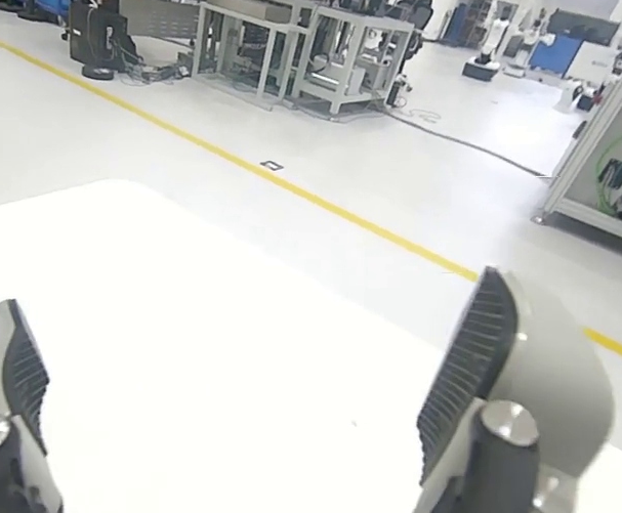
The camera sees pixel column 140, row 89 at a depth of 11.3 feet.
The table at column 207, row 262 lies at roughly 1.9 feet from the camera.
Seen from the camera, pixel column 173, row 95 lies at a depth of 11.6 feet.
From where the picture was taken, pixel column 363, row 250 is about 7.4 feet away.
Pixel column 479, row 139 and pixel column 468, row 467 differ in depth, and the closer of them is pixel column 468, row 467.
